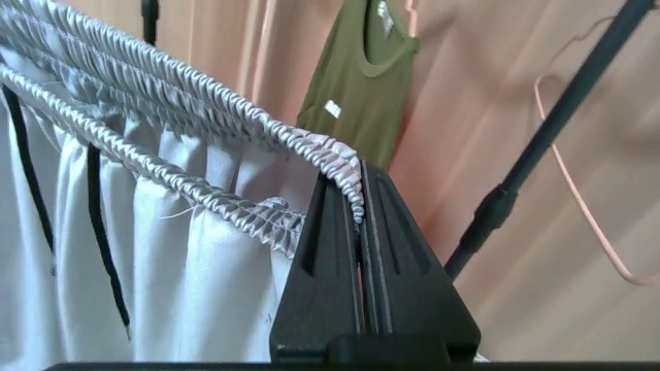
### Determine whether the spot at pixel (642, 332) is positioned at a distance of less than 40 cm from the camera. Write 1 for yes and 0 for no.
0

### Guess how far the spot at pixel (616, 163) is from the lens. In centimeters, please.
50.4 cm

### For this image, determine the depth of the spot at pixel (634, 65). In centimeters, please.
44.6 cm

